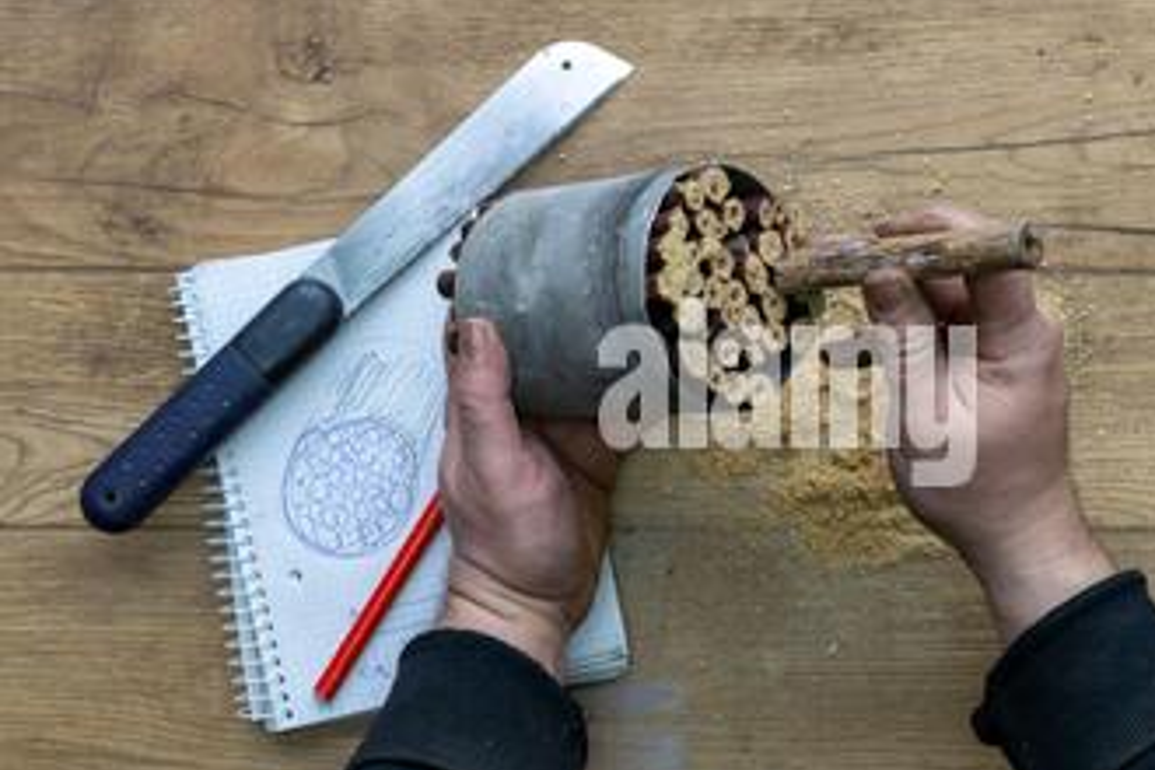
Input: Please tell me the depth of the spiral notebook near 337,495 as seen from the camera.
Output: 122 centimetres.
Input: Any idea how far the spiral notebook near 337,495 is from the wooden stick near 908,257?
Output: 30 centimetres.
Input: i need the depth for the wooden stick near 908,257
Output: 107 centimetres.
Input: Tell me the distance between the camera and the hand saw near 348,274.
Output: 120 centimetres.
